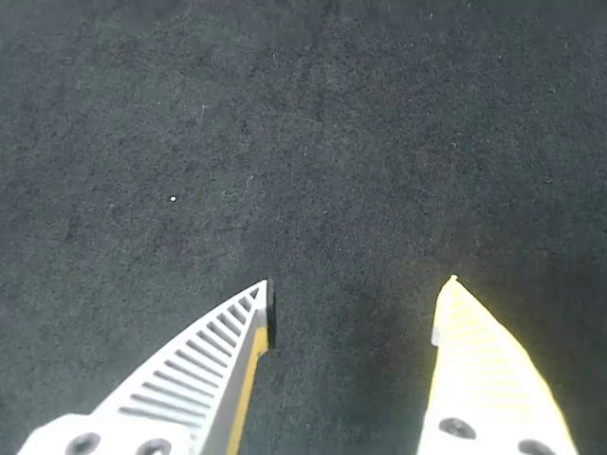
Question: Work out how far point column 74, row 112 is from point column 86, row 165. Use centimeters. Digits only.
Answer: 2.9

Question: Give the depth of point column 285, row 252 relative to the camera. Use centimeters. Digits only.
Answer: 19.0

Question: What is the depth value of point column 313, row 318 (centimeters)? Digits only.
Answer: 18.2

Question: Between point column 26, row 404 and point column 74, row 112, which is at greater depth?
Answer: point column 74, row 112

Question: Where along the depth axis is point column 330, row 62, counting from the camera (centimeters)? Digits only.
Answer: 21.8

